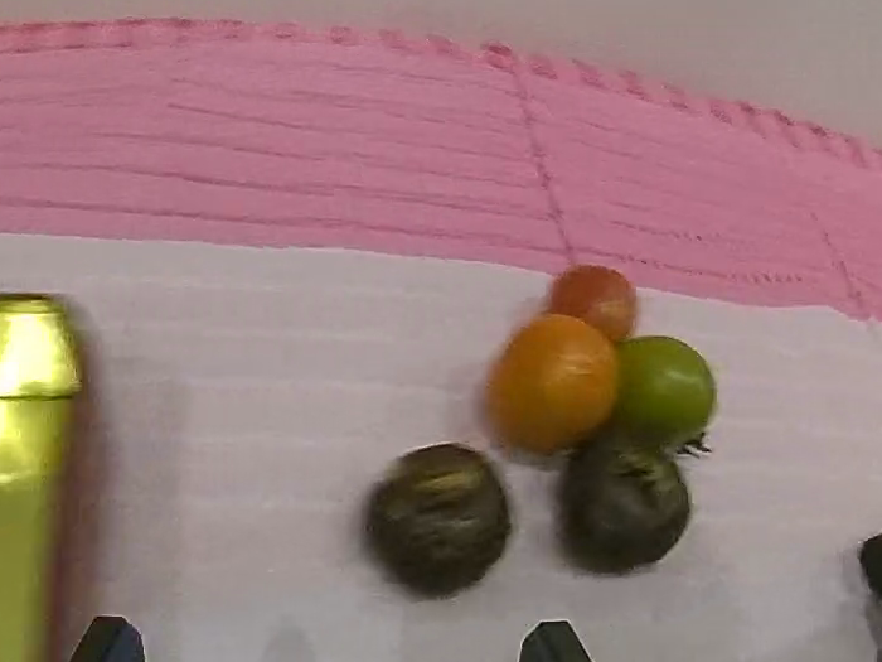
Query: Is more or less of the green fruit seen at (663, 380) found on the photo's right half than on its left half?
Result: more
Query: If the dark wrinkled fruit seen at (439, 522) started tipping sideways toward the green fruit seen at (663, 380), which side of the dark wrinkled fruit seen at (439, 522), right or left as the camera sees it, would need a brace?
Result: right
